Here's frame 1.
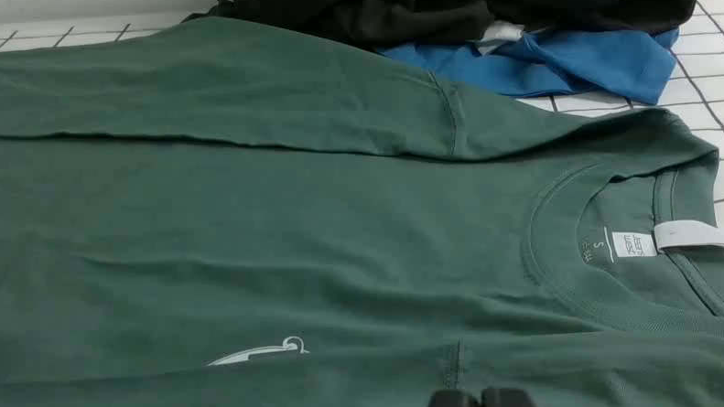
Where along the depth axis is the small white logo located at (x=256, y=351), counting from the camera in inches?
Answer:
14
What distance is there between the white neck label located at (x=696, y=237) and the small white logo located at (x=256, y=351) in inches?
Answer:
9
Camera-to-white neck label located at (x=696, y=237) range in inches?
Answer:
16
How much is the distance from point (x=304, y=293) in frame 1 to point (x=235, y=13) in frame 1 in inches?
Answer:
14
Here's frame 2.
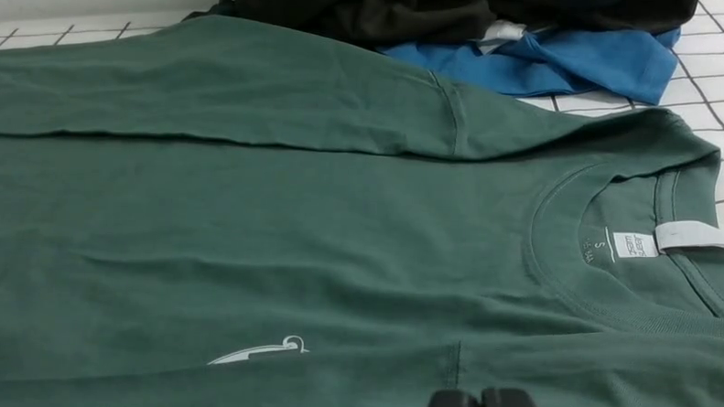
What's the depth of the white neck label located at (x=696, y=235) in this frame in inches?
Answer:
16
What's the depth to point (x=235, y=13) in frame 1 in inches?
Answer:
27
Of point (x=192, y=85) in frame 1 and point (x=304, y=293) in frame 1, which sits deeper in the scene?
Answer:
point (x=192, y=85) in frame 1
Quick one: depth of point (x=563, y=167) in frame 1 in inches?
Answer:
19
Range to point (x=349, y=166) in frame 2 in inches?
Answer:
20
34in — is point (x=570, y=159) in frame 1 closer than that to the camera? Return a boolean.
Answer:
true
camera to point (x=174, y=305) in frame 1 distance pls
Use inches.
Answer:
16
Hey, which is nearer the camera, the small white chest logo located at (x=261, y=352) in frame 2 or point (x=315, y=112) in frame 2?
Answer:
small white chest logo located at (x=261, y=352) in frame 2
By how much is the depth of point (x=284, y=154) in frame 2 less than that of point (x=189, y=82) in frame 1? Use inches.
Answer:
3
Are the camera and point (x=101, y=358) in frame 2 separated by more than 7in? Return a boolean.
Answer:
true
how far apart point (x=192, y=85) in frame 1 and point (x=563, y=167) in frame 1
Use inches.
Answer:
10
